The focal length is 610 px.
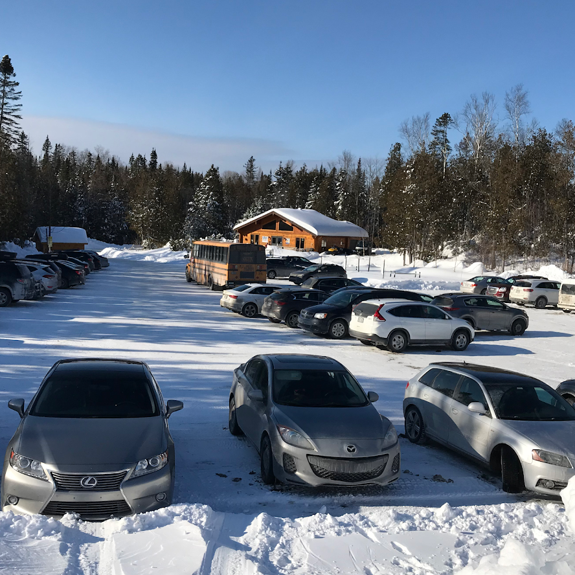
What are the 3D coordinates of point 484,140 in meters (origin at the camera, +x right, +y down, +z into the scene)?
(24.41, -18.29, 75.63)

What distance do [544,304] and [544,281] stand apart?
130 centimetres

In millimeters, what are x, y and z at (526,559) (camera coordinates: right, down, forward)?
(1386, 1582, 3532)

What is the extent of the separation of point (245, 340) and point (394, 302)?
185 inches

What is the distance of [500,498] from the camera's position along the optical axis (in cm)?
748

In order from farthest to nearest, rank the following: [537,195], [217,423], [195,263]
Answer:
1. [537,195]
2. [195,263]
3. [217,423]

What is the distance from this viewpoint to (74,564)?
194 inches

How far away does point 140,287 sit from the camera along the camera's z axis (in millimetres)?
36656

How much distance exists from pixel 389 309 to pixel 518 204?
45664 mm

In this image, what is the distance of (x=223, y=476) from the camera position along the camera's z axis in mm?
7673

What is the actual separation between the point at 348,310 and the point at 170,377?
8.71 metres

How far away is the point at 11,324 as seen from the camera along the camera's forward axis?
64.6ft

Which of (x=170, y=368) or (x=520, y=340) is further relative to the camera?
(x=520, y=340)

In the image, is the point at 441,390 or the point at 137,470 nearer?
the point at 137,470

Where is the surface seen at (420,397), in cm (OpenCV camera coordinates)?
(215, 179, 986)

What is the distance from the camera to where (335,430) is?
732 cm

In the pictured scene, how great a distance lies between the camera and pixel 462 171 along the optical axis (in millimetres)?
75474

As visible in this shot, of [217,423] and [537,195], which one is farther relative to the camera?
[537,195]

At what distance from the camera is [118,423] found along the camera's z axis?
674 centimetres

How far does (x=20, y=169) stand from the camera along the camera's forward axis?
75666 millimetres

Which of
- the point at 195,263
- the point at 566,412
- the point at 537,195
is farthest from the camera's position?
the point at 537,195

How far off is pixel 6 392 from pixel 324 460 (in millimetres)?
6927

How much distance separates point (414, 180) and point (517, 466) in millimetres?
57752
